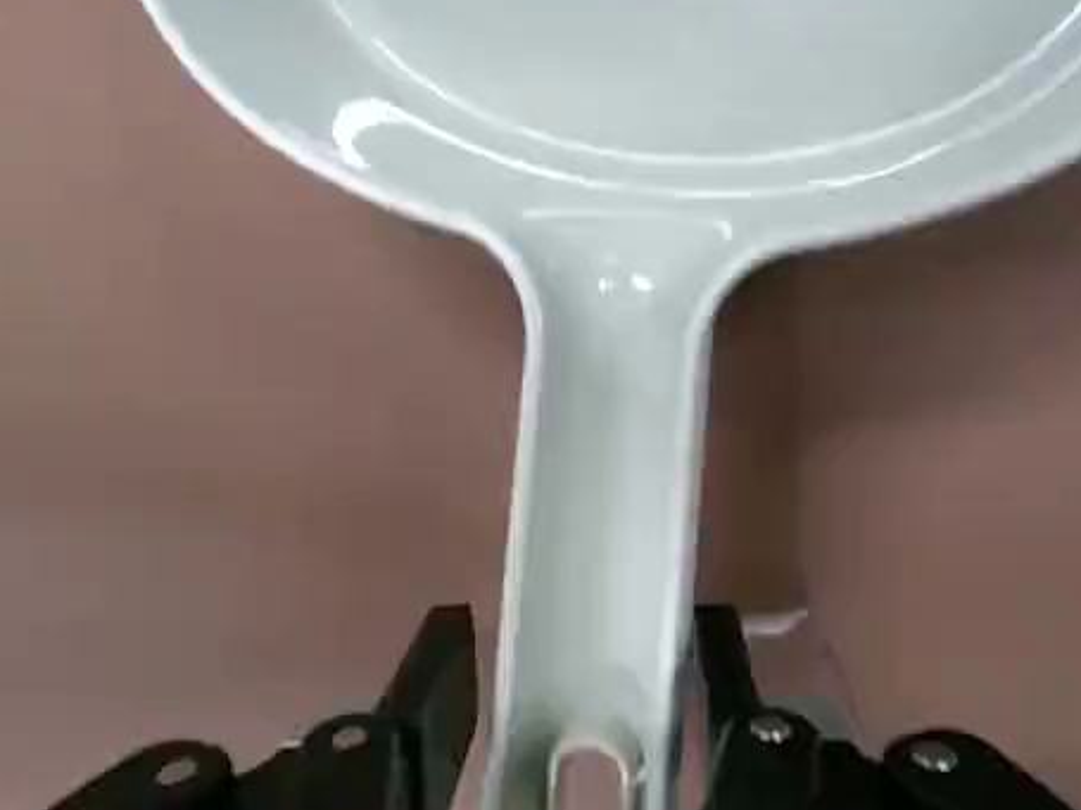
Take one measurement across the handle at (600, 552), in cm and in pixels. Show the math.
Real size ≈ 3.0 cm
Opposite edges: (509, 547), (692, 558)
Size in pixels = √((692 - 509)² + (558 - 547)²) = 183 px
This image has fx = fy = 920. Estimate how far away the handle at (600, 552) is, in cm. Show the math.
Distance = focal length · real size / size in pixels = 920 · 3.0 / 183 = 15.1 cm
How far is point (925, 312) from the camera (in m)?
0.203
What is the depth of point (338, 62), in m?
0.201
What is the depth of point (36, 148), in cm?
23.6
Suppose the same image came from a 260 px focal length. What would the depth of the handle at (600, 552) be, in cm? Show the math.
Distance = focal length · real size / size in pixels = 260 · 3.0 / 183 = 4.3 cm
